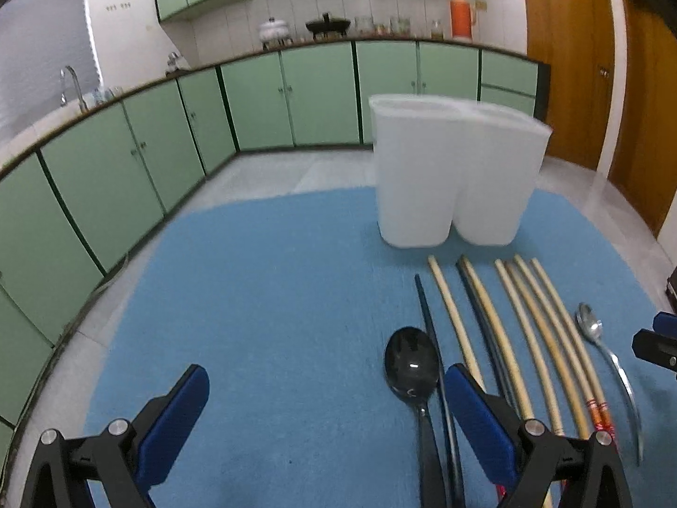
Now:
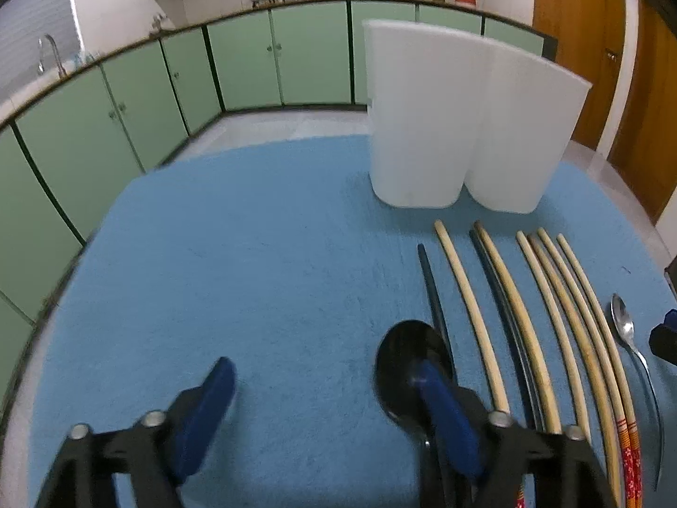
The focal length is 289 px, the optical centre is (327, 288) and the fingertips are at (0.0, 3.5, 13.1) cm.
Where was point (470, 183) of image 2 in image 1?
[457, 225]
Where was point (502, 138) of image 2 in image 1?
[478, 187]
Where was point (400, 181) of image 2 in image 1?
[401, 227]
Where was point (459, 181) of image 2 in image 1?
[448, 224]
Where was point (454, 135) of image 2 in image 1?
[439, 191]
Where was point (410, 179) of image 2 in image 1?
[408, 225]
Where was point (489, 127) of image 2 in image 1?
[469, 180]
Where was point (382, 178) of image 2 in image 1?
[387, 225]
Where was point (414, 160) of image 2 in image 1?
[410, 211]
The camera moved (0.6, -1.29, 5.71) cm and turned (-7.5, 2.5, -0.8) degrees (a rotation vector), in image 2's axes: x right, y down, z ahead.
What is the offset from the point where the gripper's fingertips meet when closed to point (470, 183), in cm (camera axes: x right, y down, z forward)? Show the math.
Same point in image 1: (457, 225)
Lens distortion: too large to triangulate
Estimated depth ~ 19.2 cm
Right of the camera ~ 10.9 cm
Down from the camera ~ -8.1 cm
Offset = (right, down, depth) - fingertips = (10.9, -8.1, 19.2) - (0.0, 3.5, 13.1) = (10.9, -11.6, 6.1) cm
Between the fingers? no
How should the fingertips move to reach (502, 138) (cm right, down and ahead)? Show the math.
Same point in image 1: (478, 187)
Lens distortion: too large to triangulate
Estimated depth ~ 14.3 cm
Right of the camera ~ 11.3 cm
Down from the camera ~ -9.7 cm
Offset = (right, down, depth) - fingertips = (11.3, -9.7, 14.3) - (0.0, 3.5, 13.1) = (11.3, -13.2, 1.2) cm
Between the fingers? no
